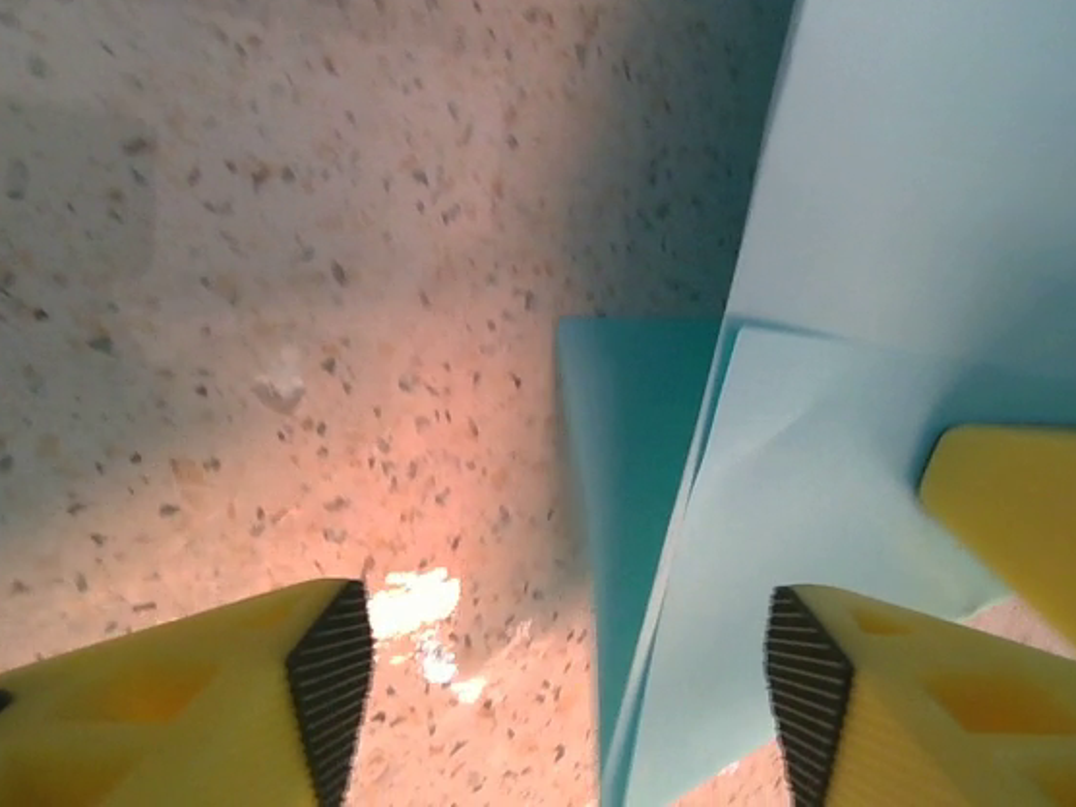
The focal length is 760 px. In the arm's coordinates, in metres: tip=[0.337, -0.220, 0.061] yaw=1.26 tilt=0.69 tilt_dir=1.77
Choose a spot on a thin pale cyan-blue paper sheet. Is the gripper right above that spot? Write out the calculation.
Thin pale cyan-blue paper sheet: at (966, 208)
Going straight down, the gripper lands at: (404, 499)
Gap right in the picture ~ 0.080 m
Gap up in the picture ~ 0.051 m
Picture right, in the arm's axes = (cos(yaw), sin(yaw)) = (cos(1.26), sin(1.26)) = (0.306, 0.952)
Picture up, in the arm's axes = (-sin(yaw), cos(yaw)) = (-0.952, 0.306)
Move = gap right * picture right + gap up * picture up = 0.080 * (0.306, 0.952) + 0.051 * (-0.952, 0.306) = (-0.024, 0.092) m
New position = tip + move = (0.337, -0.220) + (-0.024, 0.092) = (0.313, -0.128) m
Length of the move = sqrt((-0.024)**2 + 0.092**2) = 0.095 m
Lined up (within 0.02 m)? 0.095 >= 0.02, so no
